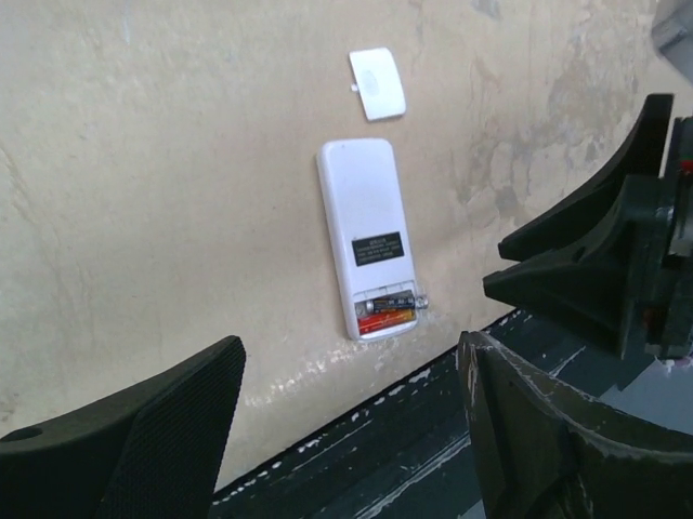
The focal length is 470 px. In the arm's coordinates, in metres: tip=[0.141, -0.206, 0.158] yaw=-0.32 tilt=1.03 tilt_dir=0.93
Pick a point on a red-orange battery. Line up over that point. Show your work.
Red-orange battery: at (376, 321)
Going straight down, the gripper lands at: (247, 327)
Error right in the image ~ 0.082 m
Error up in the image ~ 0.004 m
Image right, in the arm's axes = (cos(yaw), sin(yaw)) = (cos(-0.32), sin(-0.32)) = (0.949, -0.315)
Image up, in the arm's axes = (-sin(yaw), cos(yaw)) = (0.315, 0.949)
Move = error right * image right + error up * image up = 0.082 * (0.949, -0.315) + 0.004 * (0.315, 0.949) = (0.079, -0.022) m
Target = tip + move = (0.141, -0.206) + (0.079, -0.022) = (0.220, -0.228) m
Length of the move = sqrt(0.079**2 + (-0.022)**2) = 0.082 m
Lined up before moving (within 0.02 m)? 0.082 >= 0.02, so no
